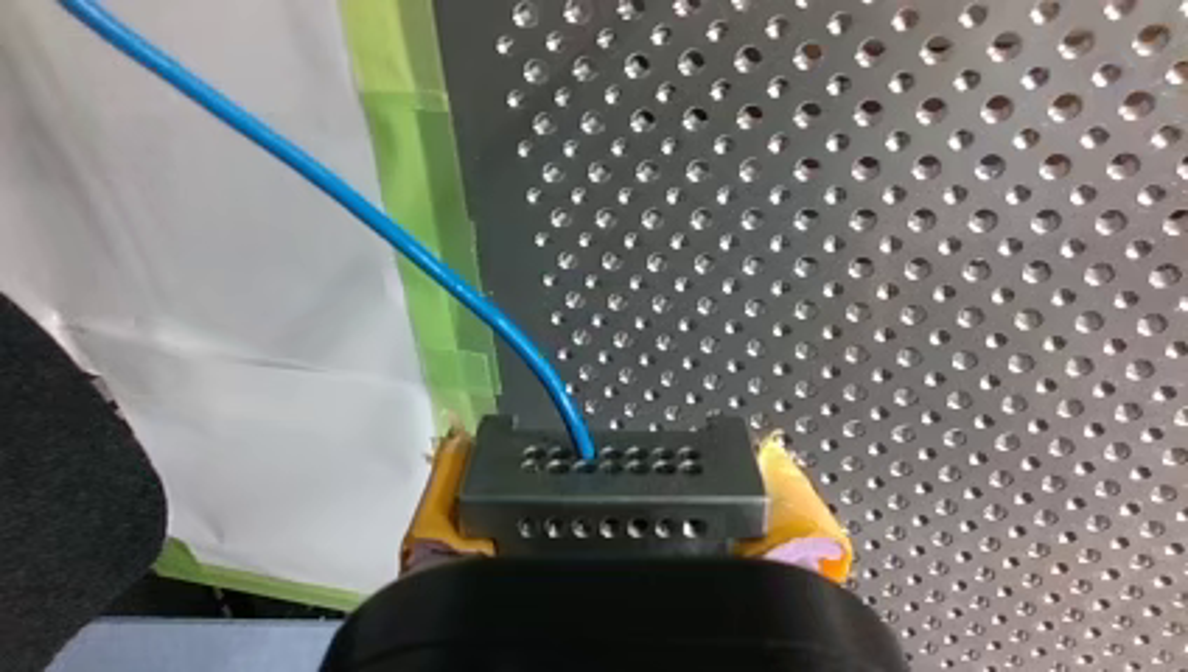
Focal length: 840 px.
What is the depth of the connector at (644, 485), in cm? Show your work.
Actual span ~ 4.1 cm
Edge pixels: (460, 485), (763, 485)
Apparent span = 763 - 460 = 303 px
Distance = focal length * actual span / apparent span = 840 * 4.1 / 303 = 11.4 cm
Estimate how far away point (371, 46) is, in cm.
33.4
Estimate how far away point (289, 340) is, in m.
0.46
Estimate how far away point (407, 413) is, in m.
0.46
